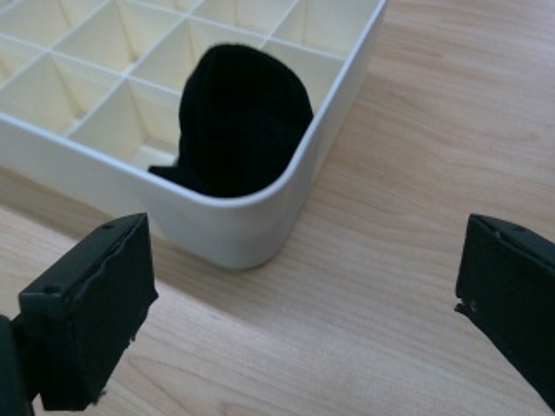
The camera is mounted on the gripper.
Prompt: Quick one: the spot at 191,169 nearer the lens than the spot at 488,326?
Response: no

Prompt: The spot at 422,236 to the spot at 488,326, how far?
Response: 129 millimetres

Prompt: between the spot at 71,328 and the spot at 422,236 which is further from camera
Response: the spot at 422,236

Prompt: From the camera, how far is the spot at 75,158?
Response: 150 millimetres

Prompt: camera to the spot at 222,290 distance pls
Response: 193 millimetres

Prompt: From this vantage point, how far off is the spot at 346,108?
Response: 220 millimetres

